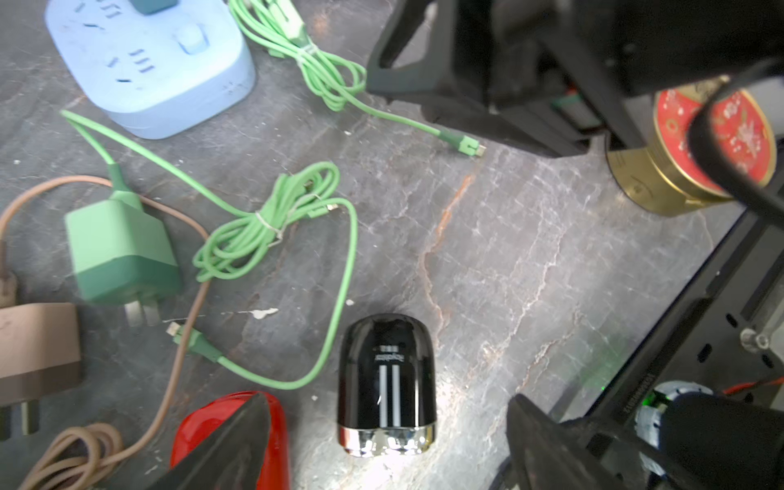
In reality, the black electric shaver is 0.052 m wide.
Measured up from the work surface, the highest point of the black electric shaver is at 0.034 m.
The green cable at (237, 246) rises 0.036 m from the work surface.
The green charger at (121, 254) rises 0.042 m from the work surface.
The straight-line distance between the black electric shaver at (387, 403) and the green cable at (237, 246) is 0.117 m.
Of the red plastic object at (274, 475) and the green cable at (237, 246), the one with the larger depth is the green cable.
